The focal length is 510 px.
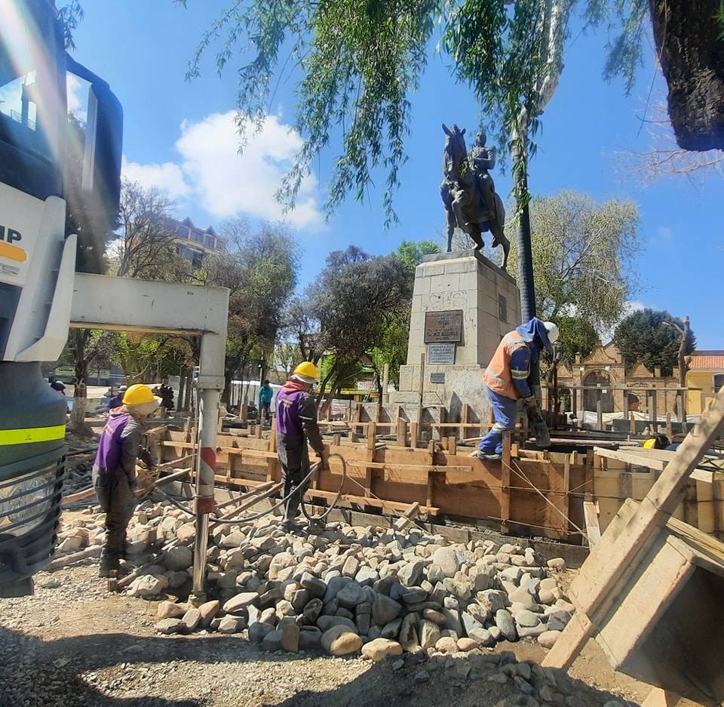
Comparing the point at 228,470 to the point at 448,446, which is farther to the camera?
the point at 228,470

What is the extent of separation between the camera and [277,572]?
455 cm

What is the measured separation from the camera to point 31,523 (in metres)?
2.58

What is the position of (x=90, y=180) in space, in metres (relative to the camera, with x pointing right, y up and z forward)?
(-1.74, 1.11, 3.25)

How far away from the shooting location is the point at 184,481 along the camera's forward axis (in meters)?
7.18

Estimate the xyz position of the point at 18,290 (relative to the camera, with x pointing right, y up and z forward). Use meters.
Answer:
(-1.72, 0.32, 2.54)

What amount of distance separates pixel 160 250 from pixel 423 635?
19041mm

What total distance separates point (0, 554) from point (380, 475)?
446 centimetres

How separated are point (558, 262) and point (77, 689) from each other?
27181 millimetres

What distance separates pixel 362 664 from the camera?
3316 millimetres

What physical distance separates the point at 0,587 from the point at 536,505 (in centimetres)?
473

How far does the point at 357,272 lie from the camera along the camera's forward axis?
26172 millimetres

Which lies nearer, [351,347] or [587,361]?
[351,347]

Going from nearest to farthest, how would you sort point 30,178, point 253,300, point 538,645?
1. point 30,178
2. point 538,645
3. point 253,300

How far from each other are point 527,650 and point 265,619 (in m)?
1.93

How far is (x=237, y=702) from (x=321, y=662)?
0.66 meters

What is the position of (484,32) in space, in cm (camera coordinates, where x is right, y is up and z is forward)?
(89, 234, 370)

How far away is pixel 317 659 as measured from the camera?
3.40 m

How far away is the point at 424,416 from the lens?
8750mm

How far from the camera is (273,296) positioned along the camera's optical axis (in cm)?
2483

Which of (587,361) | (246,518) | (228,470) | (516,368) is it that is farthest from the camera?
(587,361)

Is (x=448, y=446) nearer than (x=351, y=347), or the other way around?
(x=448, y=446)

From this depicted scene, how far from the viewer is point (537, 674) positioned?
2730mm
